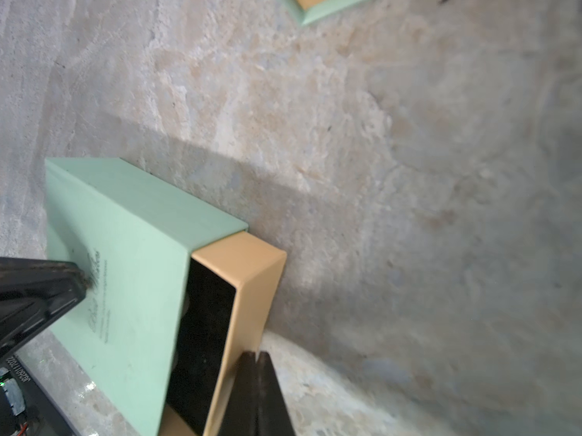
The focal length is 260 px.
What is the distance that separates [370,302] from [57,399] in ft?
1.028

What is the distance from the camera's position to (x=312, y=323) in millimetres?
104

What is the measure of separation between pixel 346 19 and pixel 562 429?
0.124 metres

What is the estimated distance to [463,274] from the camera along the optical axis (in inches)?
3.26

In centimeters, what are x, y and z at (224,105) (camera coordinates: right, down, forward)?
(-2.8, -4.4, 10.5)

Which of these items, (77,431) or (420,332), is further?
(77,431)

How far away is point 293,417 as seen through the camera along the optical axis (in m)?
0.114

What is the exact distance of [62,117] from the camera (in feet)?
0.501

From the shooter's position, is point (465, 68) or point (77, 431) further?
point (77, 431)

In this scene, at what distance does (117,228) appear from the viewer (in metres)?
0.092

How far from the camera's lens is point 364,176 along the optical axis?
0.293 feet

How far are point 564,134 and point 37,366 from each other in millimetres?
392

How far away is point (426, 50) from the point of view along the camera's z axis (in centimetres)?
7.8

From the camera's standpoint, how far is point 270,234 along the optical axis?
10.6 cm

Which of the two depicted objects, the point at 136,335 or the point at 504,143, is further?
the point at 136,335

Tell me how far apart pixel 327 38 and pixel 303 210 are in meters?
0.054

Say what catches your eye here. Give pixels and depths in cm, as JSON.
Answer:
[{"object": "script", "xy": [96, 296], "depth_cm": 10.4}, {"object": "mint sleeve", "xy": [137, 243], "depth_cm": 8.9}, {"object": "tan drawer", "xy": [253, 275], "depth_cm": 8.3}]

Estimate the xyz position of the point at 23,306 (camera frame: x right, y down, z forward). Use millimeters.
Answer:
(-116, 36, 98)
